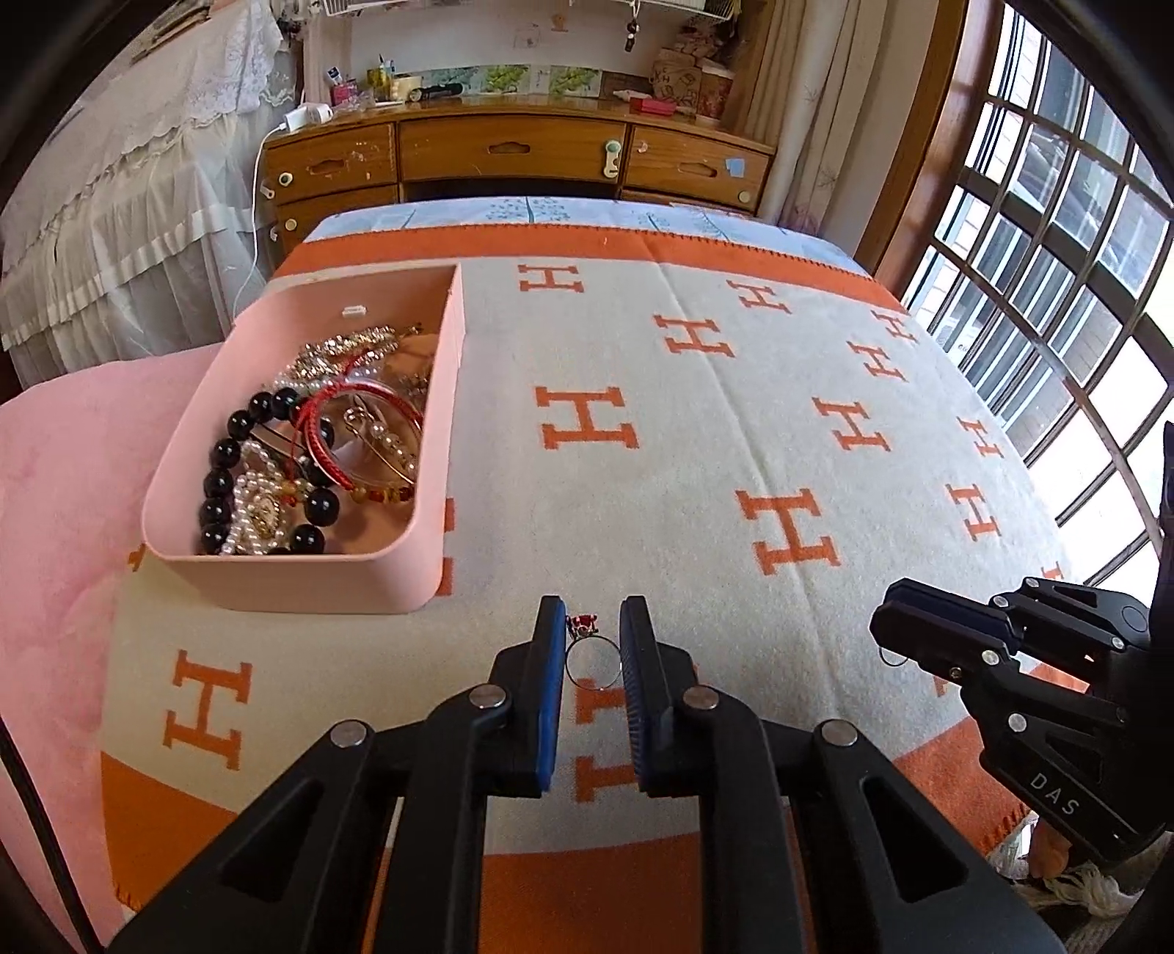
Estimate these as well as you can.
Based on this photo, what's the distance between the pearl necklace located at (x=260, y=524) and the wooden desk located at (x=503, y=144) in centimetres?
94.9

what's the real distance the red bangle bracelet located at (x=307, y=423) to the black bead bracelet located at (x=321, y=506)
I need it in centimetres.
3.4

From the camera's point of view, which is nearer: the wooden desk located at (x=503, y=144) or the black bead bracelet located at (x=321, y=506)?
black bead bracelet

